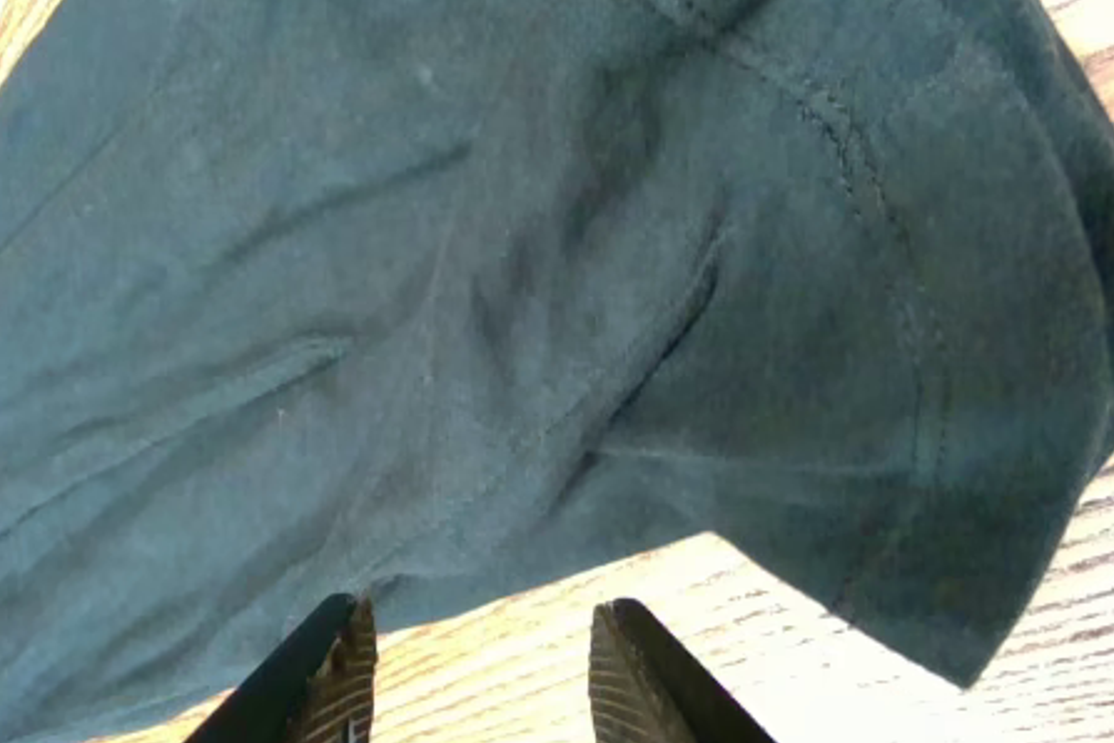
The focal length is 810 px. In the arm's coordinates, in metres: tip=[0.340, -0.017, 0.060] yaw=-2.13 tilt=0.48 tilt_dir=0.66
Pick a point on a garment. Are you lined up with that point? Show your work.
Garment: pixel (489, 243)
Spot straight below the gripper: (627, 454)
Gap right in the picture ≈ -0.029 m
Gap up in the picture ≈ 0.036 m
Picture right, in the arm's axes = (cos(yaw), sin(yaw)) = (cos(-2.13), sin(-2.13)) = (-0.531, -0.848)
Picture up, in the arm's axes = (-sin(yaw), cos(yaw)) = (0.848, -0.531)
Move = gap right × picture right + gap up × picture up = -0.029 × (-0.531, -0.848) + 0.036 × (0.848, -0.531) = (0.046, 0.005) m
Goal = tip + move = (0.340, -0.017) + (0.046, 0.005) = (0.386, -0.012) m
Distance to move = √(0.046² + 0.005²) = 0.046 m
Lined up (within 0.02 m)? 0.046 ≥ 0.02, so no
